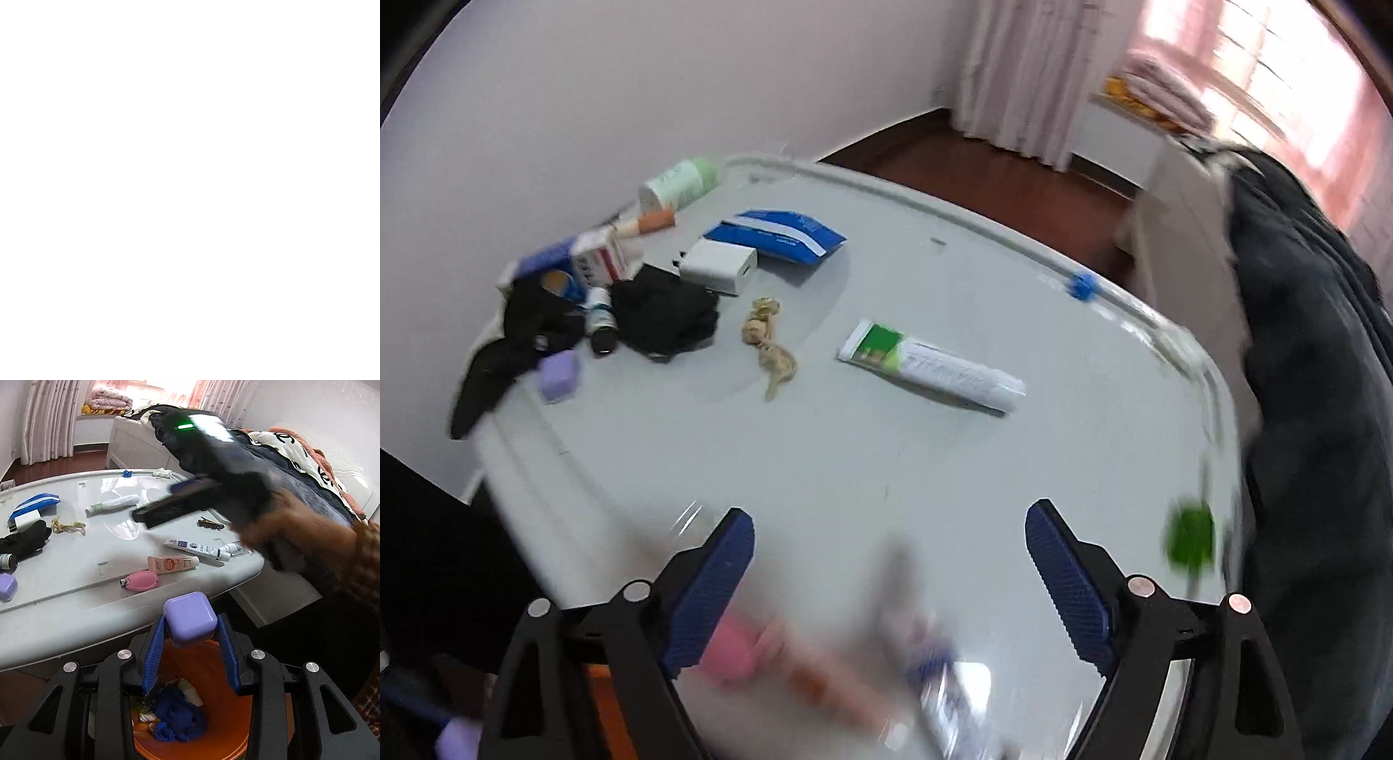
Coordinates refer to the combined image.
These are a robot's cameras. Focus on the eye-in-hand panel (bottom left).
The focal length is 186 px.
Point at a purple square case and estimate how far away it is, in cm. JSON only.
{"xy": [190, 619], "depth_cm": 11.2}
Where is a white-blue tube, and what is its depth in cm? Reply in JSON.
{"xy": [195, 549], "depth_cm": 30.6}
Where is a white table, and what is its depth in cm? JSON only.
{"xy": [77, 590], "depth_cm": 20.4}
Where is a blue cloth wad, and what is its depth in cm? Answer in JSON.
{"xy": [179, 712], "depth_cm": 31.3}
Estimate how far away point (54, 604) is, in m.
0.18
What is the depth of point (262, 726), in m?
0.04
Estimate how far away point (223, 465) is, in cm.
12.8
